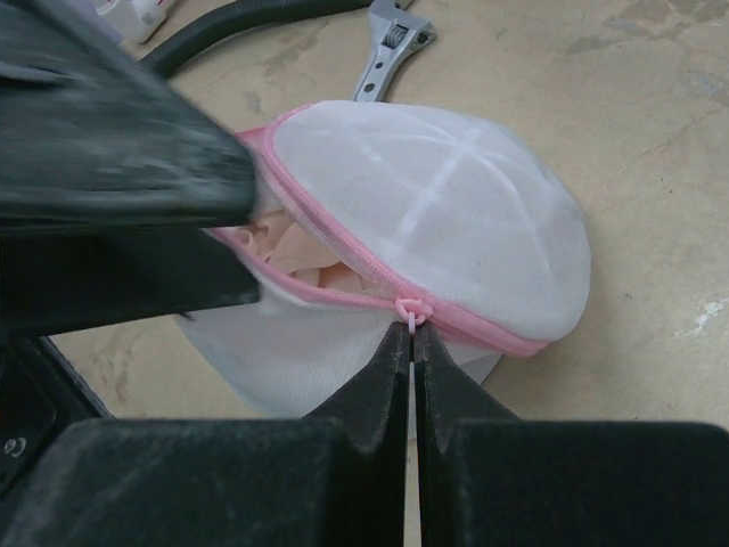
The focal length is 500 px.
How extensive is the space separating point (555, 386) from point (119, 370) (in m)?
0.31

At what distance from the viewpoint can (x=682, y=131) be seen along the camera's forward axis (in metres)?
0.25

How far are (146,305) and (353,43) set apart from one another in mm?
320

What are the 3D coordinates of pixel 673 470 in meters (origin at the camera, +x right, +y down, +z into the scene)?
(0.020, 0.013, 0.030)

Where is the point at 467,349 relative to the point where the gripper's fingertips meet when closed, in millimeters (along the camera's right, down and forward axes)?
(19, 7, 11)

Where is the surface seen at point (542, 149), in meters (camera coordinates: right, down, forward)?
(0.106, -0.074, 0.286)

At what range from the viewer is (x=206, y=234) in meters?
0.17

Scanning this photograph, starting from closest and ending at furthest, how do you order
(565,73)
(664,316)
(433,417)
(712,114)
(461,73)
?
(433,417) < (664,316) < (712,114) < (565,73) < (461,73)

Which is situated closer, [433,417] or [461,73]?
[433,417]

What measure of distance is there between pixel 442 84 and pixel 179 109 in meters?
0.29

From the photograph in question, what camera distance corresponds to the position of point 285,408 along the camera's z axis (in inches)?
7.06

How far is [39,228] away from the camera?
8.1 centimetres

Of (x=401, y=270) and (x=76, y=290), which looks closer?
(x=401, y=270)

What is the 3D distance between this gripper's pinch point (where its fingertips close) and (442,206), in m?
0.04

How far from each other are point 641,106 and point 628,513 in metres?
0.30

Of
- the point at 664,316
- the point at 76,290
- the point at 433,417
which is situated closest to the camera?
the point at 433,417

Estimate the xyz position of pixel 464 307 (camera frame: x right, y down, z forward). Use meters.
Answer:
(0.030, 0.010, 0.147)

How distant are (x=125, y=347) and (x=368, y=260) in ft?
1.01

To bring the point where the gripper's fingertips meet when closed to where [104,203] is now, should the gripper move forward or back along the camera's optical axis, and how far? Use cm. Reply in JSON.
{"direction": "back", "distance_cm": 6.8}

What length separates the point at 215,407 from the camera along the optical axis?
1.058 ft

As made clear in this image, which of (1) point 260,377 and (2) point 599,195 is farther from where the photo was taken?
(2) point 599,195

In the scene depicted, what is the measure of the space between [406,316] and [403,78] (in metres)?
0.28

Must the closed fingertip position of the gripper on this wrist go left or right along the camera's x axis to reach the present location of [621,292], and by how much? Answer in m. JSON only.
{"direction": "right", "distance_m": 0.112}

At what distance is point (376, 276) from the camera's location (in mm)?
143

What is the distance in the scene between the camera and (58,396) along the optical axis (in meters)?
0.39

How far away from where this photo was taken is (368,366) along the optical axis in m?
0.11

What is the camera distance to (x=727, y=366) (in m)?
0.20
